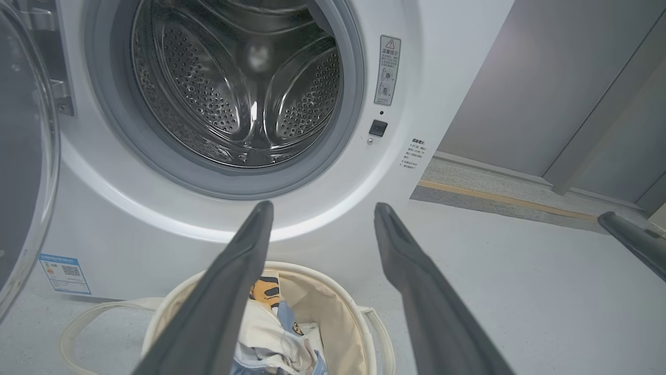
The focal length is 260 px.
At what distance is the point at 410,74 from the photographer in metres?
0.33

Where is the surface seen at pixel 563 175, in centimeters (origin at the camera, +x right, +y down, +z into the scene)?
(140.5, -3.0, 149.5)

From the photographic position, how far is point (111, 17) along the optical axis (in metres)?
0.26

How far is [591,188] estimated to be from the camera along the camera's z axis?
5.253ft

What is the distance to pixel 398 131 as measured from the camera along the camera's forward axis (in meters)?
0.37

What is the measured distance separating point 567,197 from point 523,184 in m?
0.32

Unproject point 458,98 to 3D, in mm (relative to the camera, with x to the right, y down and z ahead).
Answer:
(171, -111, 342)

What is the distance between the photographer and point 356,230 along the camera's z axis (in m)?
0.46

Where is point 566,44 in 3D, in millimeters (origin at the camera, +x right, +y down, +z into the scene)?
(1138, -659, 1171)

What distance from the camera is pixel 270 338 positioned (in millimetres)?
324

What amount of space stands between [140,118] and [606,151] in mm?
2208

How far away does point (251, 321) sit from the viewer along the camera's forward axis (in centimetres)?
33.0

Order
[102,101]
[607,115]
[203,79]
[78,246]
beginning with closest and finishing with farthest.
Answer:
1. [102,101]
2. [78,246]
3. [203,79]
4. [607,115]

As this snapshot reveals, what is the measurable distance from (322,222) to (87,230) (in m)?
0.38

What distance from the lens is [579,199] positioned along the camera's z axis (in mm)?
1502

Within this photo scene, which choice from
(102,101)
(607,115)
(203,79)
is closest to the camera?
(102,101)

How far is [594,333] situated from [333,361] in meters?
0.98

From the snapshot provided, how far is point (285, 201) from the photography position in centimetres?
43.3

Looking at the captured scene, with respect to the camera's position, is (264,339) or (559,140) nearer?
(264,339)

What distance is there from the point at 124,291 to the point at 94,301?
91 millimetres

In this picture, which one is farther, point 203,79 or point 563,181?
point 563,181

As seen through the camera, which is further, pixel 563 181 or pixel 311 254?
pixel 563 181

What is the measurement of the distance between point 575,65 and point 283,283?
1.72 meters
